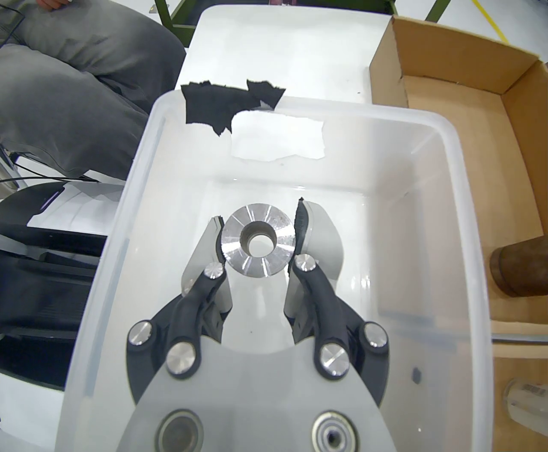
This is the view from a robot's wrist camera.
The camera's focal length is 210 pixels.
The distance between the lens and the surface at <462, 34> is 21.3 cm.
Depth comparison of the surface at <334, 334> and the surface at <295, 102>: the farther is the surface at <295, 102>.
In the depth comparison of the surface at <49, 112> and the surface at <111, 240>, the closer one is the surface at <111, 240>.
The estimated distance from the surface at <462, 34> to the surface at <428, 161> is 23.2 cm.
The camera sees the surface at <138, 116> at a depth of 37.3 cm.
